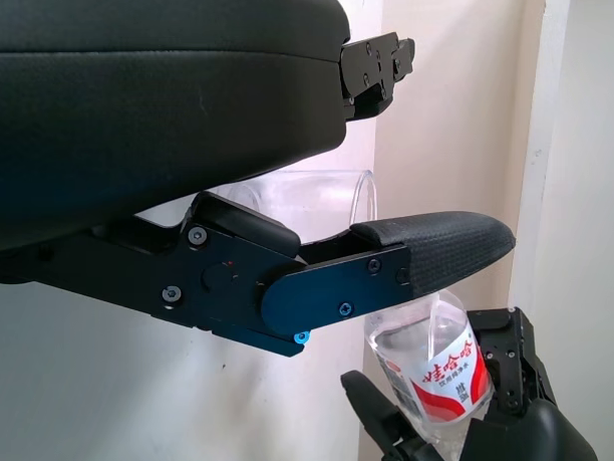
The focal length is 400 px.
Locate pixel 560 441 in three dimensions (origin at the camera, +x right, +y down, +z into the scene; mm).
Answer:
(111, 92, 170)

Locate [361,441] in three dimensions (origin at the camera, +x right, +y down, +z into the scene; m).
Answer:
(0.096, 0.368, 0.686)

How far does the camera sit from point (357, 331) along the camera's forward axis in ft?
1.73

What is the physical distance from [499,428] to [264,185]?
164mm

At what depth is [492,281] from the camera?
1.938ft

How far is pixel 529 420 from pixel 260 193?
16.9 cm

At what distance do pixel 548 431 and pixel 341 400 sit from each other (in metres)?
0.33

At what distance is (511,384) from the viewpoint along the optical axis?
0.20 meters

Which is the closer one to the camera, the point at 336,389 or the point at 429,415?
the point at 429,415

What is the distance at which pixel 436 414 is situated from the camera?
0.602 ft

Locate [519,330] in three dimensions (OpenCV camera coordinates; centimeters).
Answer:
(12.5, 5.9, 23.0)

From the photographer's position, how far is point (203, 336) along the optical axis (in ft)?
0.63

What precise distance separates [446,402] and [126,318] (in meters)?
0.14

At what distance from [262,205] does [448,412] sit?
138mm

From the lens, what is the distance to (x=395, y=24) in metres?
0.57

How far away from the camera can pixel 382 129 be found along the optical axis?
61.2cm

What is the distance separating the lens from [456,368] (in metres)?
0.17

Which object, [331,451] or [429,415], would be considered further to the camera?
[331,451]

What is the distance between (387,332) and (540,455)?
0.263 feet

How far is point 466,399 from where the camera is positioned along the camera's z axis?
179 mm
